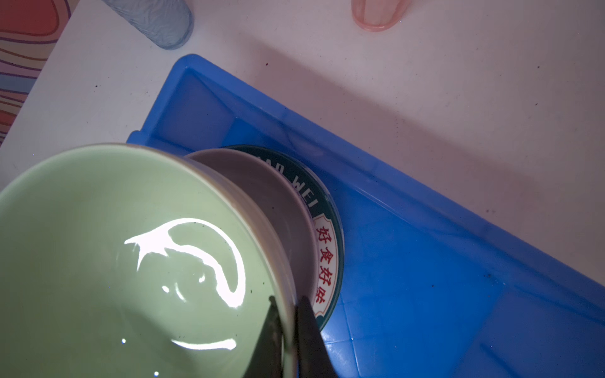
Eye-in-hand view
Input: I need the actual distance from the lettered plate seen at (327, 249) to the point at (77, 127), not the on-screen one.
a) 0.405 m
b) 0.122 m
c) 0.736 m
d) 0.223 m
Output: a
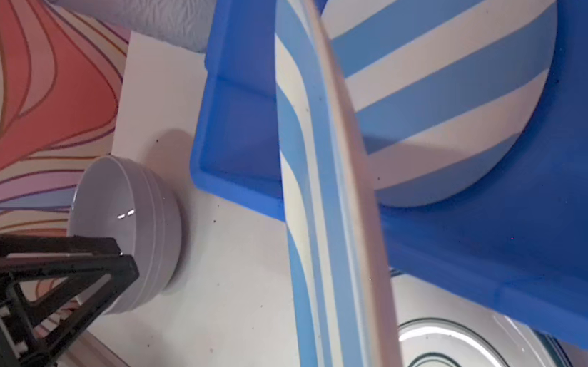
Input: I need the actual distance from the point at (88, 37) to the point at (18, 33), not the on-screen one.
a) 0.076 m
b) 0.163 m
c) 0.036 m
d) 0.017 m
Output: a
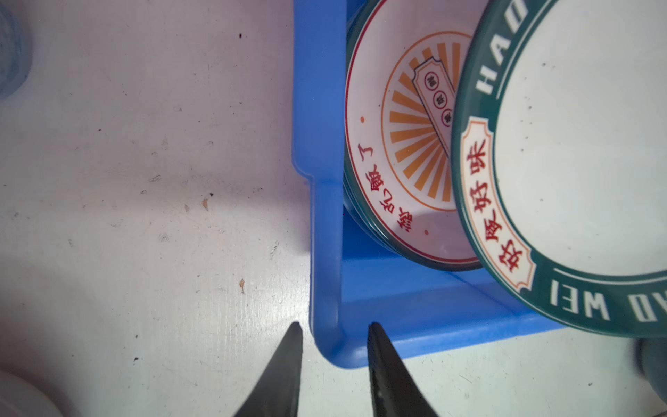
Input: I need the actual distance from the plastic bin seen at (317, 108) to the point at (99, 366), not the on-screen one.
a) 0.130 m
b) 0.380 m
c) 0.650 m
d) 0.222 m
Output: d
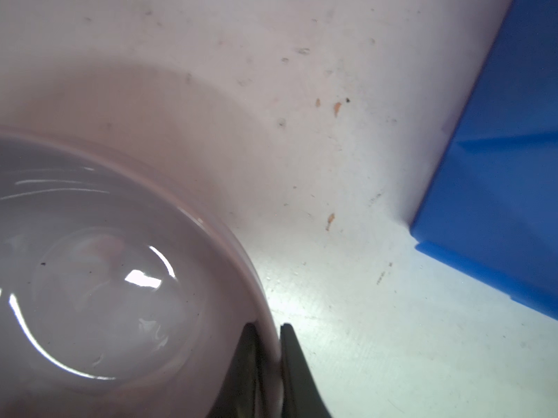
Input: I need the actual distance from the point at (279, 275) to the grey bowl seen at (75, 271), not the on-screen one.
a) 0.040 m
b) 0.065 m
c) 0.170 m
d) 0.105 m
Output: d
